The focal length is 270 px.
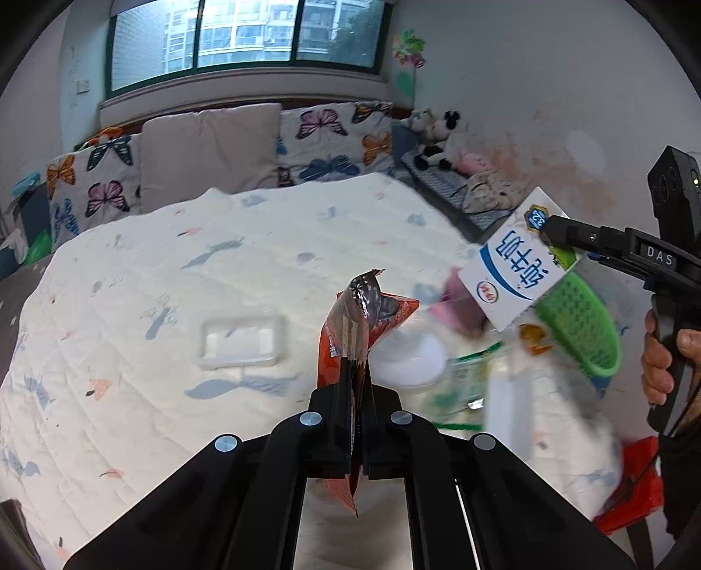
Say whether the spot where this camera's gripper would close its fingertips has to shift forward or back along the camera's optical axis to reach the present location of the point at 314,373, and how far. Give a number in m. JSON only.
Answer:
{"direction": "forward", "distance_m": 0.100}

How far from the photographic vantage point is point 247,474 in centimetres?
6.1

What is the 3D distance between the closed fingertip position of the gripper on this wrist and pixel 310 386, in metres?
0.105

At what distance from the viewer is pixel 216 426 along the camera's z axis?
182 millimetres

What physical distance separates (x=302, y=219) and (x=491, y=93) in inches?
49.20

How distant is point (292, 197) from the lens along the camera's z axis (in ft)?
1.516

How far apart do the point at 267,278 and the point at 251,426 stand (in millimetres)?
173

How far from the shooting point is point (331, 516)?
14.7cm

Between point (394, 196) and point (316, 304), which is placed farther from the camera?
point (394, 196)

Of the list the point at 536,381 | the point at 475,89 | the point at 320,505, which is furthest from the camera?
the point at 475,89

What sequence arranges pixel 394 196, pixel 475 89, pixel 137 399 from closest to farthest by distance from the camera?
pixel 137 399
pixel 394 196
pixel 475 89

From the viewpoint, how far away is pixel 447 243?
16.47 inches

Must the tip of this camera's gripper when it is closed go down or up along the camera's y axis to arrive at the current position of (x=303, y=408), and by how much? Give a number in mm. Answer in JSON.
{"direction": "down", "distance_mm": 55}

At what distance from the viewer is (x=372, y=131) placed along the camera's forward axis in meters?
1.045

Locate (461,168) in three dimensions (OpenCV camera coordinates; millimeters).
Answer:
(532, -619, 1097)

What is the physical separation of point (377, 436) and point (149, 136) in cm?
120.0

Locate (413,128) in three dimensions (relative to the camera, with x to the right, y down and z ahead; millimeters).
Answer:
(337, -898, 1194)

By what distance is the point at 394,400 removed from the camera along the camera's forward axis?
89mm

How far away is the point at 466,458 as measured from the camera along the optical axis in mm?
63

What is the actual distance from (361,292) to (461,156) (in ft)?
4.279

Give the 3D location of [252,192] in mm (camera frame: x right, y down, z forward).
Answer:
(-184, -200, 460)

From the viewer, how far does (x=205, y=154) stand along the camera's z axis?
0.803 m

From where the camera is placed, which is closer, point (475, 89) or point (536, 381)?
point (536, 381)

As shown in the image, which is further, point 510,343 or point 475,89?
point 475,89

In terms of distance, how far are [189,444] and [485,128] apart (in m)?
1.518

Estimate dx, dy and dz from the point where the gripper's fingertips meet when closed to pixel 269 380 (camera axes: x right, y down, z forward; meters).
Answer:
(-0.069, 0.036, 0.088)

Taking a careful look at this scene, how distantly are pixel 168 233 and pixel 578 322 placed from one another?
2.672ft
